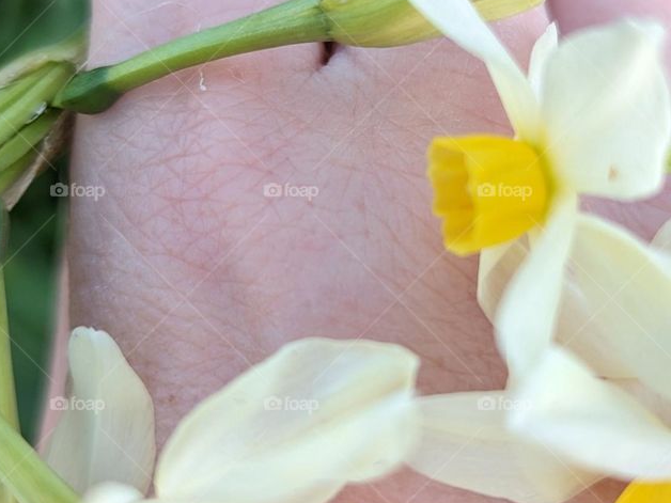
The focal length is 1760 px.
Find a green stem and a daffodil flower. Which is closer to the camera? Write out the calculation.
Green stem: pixel (197, 51), depth: about 15.9 cm
Daffodil flower: pixel (551, 139), depth: about 13.4 cm
Compare the depths: 13.4 < 15.9
Closer: daffodil flower
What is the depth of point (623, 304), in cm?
13.1
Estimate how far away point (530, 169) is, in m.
0.14
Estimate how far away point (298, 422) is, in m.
0.13
